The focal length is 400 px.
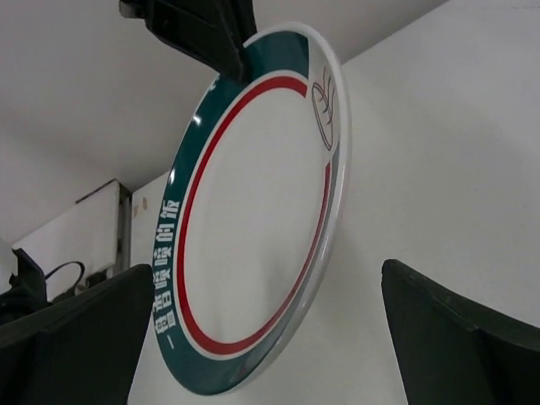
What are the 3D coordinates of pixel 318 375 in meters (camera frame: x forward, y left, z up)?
(0.332, -0.041, -0.148)

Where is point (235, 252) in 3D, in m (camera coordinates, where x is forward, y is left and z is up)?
(0.234, 0.020, -0.030)

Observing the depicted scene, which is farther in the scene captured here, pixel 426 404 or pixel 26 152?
pixel 26 152

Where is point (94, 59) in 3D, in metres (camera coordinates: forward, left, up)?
(0.563, 0.244, 0.198)

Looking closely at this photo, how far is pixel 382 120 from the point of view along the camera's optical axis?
0.475m

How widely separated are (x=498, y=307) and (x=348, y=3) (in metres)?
0.471

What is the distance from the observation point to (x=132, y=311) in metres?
0.126

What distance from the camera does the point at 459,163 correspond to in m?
0.386

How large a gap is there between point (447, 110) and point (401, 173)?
93 mm

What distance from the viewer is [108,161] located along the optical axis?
0.675 metres

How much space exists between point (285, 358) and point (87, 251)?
15.58 inches

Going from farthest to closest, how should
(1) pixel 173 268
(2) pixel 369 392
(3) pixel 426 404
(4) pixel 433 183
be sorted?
(4) pixel 433 183 → (2) pixel 369 392 → (1) pixel 173 268 → (3) pixel 426 404

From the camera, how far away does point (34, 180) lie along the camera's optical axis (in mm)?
672

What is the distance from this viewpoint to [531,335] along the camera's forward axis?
0.074 meters

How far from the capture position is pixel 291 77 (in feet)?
0.706

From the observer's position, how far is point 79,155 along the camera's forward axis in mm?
658

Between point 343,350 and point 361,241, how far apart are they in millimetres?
108

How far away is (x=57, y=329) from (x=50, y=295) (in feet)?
1.948

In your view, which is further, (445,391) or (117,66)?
(117,66)

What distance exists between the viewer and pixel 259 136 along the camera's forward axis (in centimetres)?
24.5

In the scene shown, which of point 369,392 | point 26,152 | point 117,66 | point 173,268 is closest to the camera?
point 173,268

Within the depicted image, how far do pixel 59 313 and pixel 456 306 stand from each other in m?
0.096

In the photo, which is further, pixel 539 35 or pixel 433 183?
pixel 539 35
